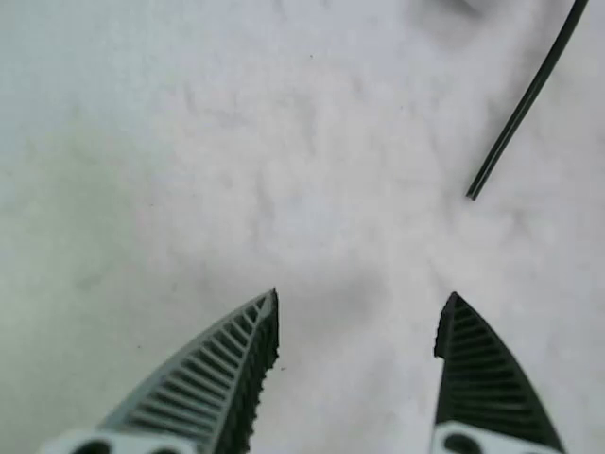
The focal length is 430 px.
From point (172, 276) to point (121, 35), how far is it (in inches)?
4.23

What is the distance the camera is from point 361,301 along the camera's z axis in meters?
0.154

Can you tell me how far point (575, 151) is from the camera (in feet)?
0.477

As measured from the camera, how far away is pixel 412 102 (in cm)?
15.8

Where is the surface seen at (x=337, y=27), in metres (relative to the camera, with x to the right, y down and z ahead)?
(0.013, -0.078, 0.167)

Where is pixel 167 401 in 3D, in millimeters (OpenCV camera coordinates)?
(-26, 34, 83)

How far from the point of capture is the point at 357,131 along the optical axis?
0.161 m

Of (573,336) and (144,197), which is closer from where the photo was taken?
(573,336)

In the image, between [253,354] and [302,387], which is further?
[302,387]

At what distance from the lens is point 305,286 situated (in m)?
0.158

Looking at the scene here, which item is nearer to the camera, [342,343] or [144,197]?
[342,343]

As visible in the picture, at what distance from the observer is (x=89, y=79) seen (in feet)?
0.611

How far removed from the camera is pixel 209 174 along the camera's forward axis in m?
0.171

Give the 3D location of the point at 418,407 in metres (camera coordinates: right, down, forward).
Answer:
(0.040, 0.061, 0.147)

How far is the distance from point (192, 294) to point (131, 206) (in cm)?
4.5

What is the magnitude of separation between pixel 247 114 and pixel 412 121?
64 mm

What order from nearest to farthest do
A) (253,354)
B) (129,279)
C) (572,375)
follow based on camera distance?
(253,354) → (572,375) → (129,279)

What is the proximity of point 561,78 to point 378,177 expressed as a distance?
7.1 centimetres

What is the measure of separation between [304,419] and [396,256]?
0.219 ft

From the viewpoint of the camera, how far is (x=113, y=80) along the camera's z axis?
184 millimetres

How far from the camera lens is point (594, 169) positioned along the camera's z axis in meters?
0.144

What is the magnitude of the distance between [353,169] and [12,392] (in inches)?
6.58

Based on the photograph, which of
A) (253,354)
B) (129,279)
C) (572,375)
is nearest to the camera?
(253,354)
